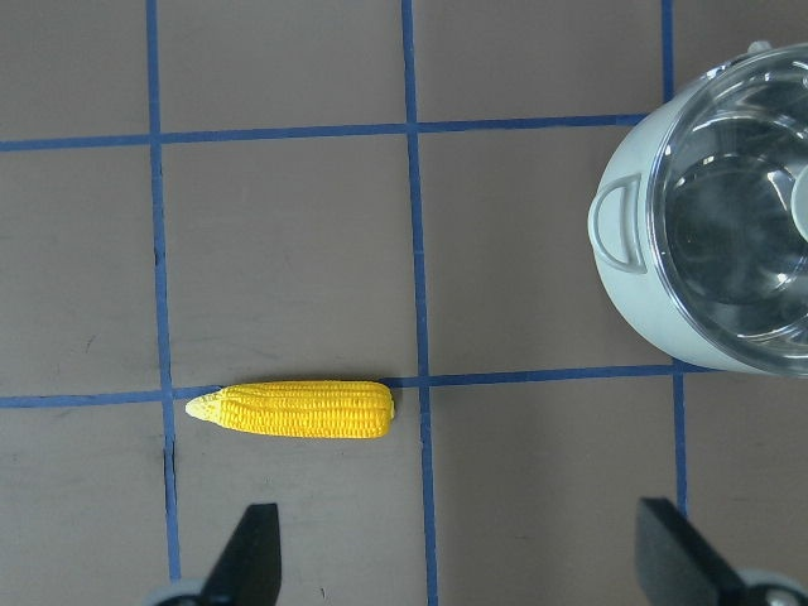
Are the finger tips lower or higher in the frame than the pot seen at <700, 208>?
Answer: In the frame, the finger tips appear lower than the pot seen at <700, 208>.
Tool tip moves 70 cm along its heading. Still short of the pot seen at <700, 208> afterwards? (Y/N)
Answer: N.
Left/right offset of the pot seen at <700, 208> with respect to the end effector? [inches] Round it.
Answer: It's 10 in right.
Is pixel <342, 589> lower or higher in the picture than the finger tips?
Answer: In the picture, pixel <342, 589> appears lower than the finger tips.
